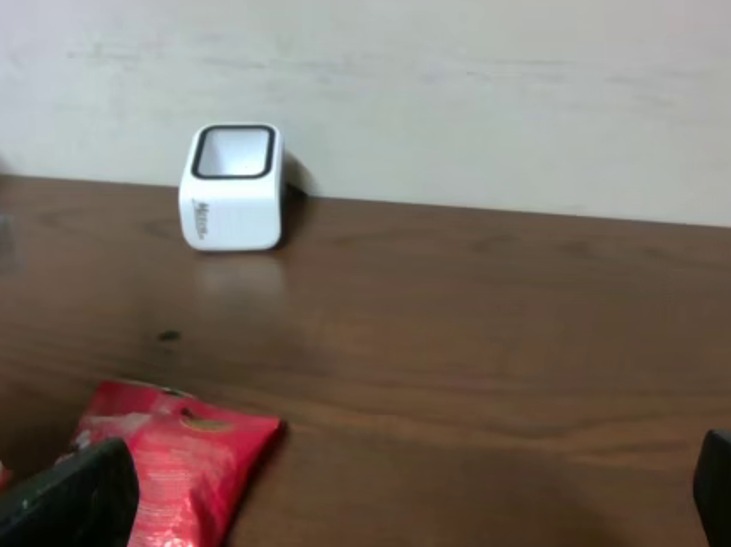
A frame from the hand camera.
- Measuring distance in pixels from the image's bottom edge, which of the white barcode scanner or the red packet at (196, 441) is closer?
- The red packet
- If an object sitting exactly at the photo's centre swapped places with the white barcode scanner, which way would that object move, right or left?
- Left
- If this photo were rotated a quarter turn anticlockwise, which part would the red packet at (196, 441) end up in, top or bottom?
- Bottom
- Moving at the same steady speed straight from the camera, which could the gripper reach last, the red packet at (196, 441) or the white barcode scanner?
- The white barcode scanner
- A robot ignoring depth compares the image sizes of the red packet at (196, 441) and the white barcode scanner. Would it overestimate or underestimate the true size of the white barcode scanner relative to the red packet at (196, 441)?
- Underestimate
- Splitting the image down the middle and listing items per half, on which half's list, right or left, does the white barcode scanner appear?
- Left
